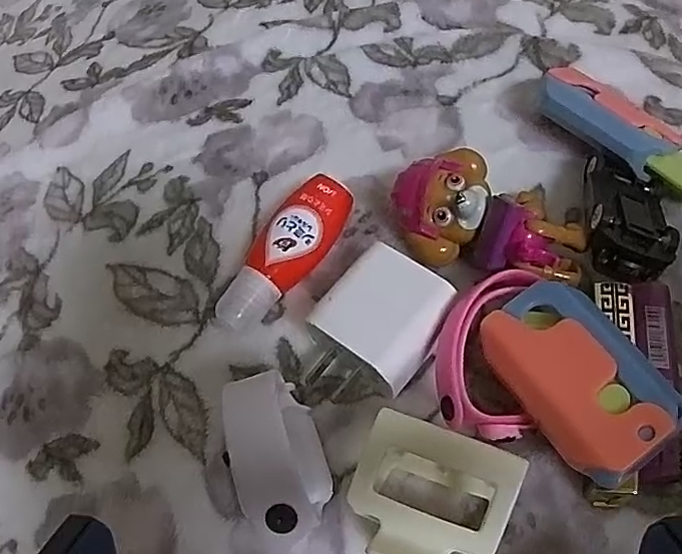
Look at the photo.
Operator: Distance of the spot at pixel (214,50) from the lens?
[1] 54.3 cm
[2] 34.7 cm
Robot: 2
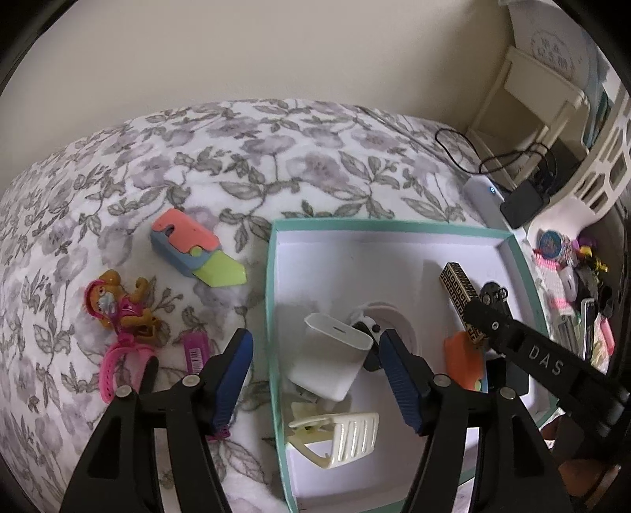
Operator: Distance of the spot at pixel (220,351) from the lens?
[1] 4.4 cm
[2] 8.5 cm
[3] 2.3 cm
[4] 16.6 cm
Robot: 4
